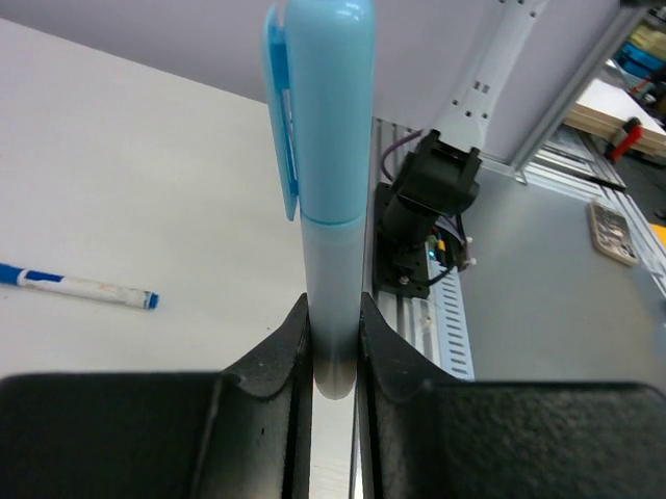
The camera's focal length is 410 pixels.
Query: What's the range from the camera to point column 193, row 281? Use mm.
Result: approx. 410 mm
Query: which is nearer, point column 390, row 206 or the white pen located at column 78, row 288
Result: the white pen located at column 78, row 288
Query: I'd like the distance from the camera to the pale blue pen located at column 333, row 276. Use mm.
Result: approx. 93 mm
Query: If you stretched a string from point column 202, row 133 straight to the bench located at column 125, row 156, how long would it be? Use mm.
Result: approx. 114 mm
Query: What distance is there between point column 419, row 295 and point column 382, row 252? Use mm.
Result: approx. 71 mm
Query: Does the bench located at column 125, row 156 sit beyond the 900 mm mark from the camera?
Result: no
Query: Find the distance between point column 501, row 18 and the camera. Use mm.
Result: approx. 394 mm
